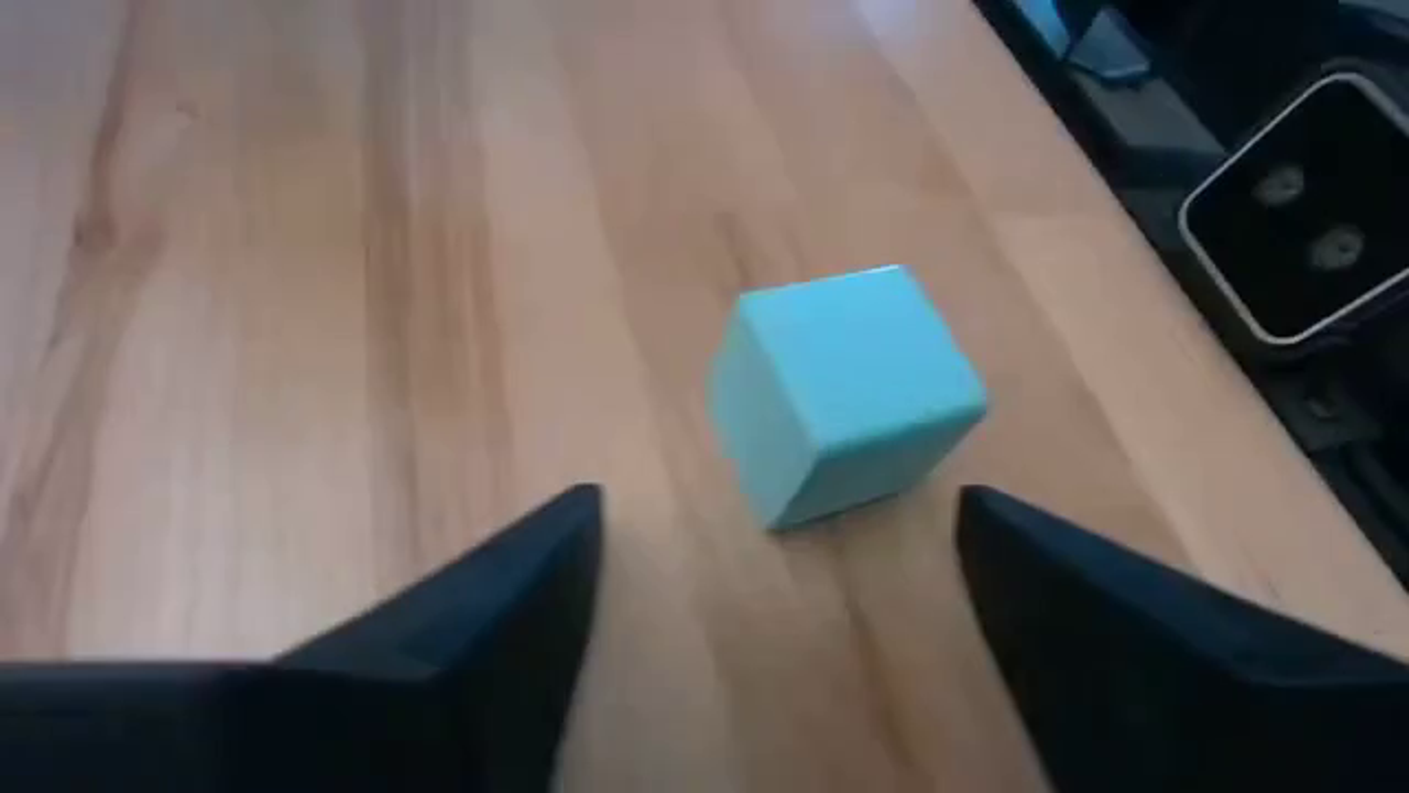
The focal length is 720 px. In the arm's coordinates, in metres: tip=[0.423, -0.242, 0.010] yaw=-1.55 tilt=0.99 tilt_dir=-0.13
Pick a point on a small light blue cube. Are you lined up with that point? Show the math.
Small light blue cube: pixel (848, 393)
Spot straight below the gripper: (776, 528)
Error right in the picture ≈ 0.004 m
Error up in the picture ≈ 0.010 m
Picture right, in the arm's axes = (cos(yaw), sin(yaw)) = (cos(-1.55), sin(-1.55)) = (0.021, -1.000)
Picture up, in the arm's axes = (-sin(yaw), cos(yaw)) = (1.000, 0.021)
Move = error right * picture right + error up * picture up = 0.004 * (0.021, -1.000) + 0.010 * (1.000, 0.021) = (0.010, -0.004) m
Target = tip + move = (0.423, -0.242) + (0.010, -0.004) = (0.433, -0.246) m
Length of the move = sqrt(0.010^2 + (-0.004)^2) = 0.011 m
Lined up (within 0.02 m)? 0.011 < 0.02, so yes
